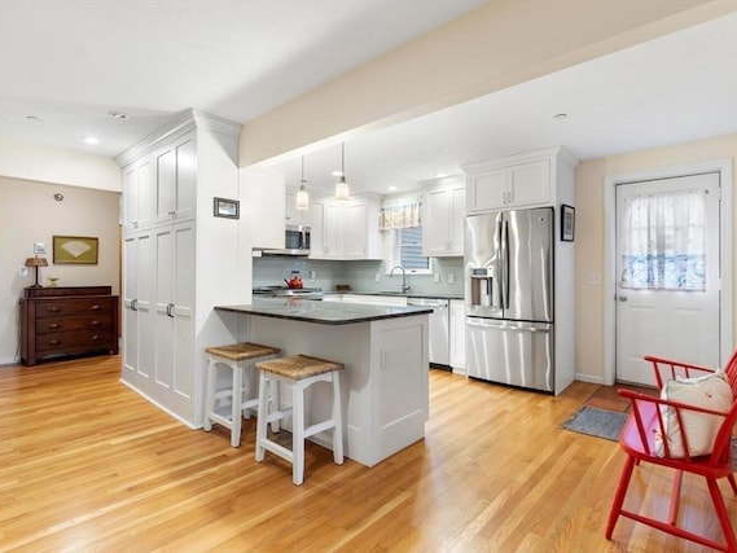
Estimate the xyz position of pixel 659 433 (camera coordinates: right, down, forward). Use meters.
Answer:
(1.22, 0.66, 1.68)

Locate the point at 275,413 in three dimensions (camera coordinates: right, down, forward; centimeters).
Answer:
(-59, 88, 266)

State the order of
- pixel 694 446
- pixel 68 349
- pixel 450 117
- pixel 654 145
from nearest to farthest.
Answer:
1. pixel 694 446
2. pixel 450 117
3. pixel 654 145
4. pixel 68 349

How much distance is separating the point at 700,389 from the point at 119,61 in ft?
11.2

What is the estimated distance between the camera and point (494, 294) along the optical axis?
13.6ft

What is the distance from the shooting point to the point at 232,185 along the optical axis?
339 cm

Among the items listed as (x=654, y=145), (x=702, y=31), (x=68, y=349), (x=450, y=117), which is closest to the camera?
(x=702, y=31)

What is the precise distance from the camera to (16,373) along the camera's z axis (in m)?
4.78

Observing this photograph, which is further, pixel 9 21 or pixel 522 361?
pixel 522 361

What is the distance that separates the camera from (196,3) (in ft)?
6.30

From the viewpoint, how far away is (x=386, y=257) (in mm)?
6275

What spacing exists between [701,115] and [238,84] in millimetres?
3351

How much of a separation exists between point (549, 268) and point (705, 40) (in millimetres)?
2103

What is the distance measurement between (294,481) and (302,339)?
3.08 ft

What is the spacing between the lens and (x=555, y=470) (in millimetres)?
2382

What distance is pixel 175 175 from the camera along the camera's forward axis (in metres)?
3.43

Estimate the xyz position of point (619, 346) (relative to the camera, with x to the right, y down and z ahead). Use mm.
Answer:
(2605, 725, 4168)

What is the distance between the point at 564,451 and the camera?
263cm

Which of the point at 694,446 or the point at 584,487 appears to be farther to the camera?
the point at 584,487

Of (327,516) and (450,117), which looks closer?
(327,516)

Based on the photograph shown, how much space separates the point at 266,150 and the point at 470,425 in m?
2.60

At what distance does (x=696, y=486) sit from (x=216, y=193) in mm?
3647

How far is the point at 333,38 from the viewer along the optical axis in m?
2.15
